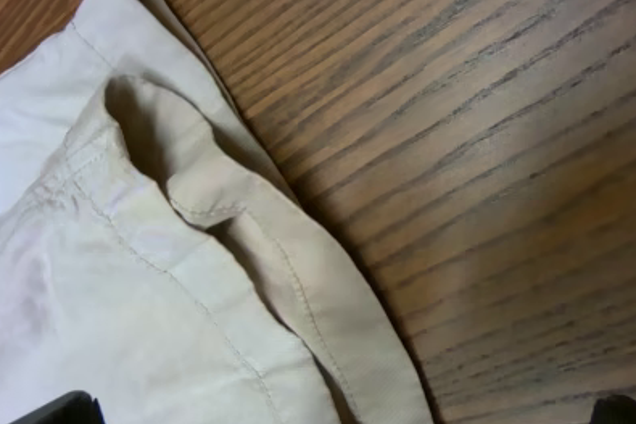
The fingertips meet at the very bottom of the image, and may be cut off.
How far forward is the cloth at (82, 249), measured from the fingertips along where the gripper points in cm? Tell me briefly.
12.0 cm forward.
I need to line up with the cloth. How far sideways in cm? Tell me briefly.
10.9 cm left or so.
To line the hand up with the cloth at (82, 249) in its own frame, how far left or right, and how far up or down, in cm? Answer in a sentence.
Move the gripper 10.9 cm left and 2.5 cm down.
